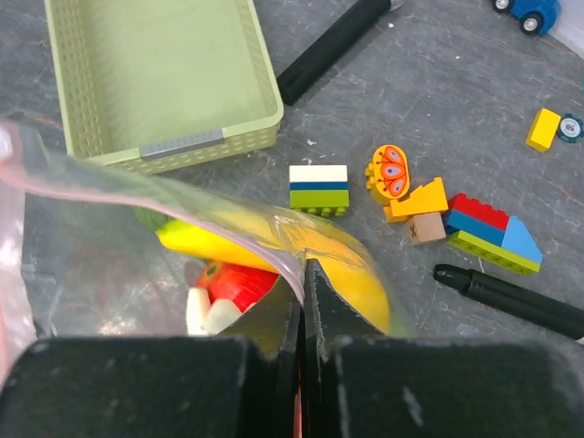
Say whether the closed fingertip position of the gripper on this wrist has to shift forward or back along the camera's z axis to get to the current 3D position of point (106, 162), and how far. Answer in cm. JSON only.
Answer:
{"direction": "forward", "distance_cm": 22.3}

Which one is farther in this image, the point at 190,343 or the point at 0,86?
the point at 0,86

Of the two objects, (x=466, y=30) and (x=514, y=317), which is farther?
(x=466, y=30)

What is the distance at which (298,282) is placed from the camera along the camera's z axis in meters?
0.12

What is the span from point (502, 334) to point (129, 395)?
1.586ft

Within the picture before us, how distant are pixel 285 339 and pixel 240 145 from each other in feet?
1.22

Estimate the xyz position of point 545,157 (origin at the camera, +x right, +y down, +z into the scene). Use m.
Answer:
(0.319, -0.078, 0.481)

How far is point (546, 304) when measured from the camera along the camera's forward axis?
1.334 ft

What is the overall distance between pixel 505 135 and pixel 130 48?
0.48m

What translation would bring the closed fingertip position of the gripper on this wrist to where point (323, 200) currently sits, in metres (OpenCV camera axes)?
(0.030, -0.037, 0.277)

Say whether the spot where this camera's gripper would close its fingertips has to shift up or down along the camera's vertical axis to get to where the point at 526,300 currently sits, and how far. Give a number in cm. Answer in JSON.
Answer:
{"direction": "down", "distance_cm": 7.0}

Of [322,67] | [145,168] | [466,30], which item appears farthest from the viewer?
[466,30]

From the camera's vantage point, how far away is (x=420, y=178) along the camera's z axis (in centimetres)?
47.0

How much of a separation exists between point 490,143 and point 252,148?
29.6 centimetres

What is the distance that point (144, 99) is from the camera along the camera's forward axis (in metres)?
0.48

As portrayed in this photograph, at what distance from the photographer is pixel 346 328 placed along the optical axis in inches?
3.24

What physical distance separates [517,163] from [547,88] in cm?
12.0

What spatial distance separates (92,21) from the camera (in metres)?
0.50

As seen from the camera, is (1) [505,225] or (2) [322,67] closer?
(1) [505,225]

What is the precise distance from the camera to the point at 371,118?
48.7 centimetres

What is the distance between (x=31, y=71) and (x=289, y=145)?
0.33 meters

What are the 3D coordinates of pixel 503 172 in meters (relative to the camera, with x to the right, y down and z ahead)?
(0.261, -0.058, 0.475)

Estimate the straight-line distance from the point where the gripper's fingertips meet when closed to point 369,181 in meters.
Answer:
0.32

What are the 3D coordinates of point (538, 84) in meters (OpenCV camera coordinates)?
(0.327, -0.178, 0.506)

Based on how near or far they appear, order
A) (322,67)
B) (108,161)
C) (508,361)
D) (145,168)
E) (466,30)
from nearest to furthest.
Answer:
1. (508,361)
2. (108,161)
3. (145,168)
4. (322,67)
5. (466,30)

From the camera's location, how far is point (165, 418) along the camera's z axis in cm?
3.0

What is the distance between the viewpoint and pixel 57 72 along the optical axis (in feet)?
1.30
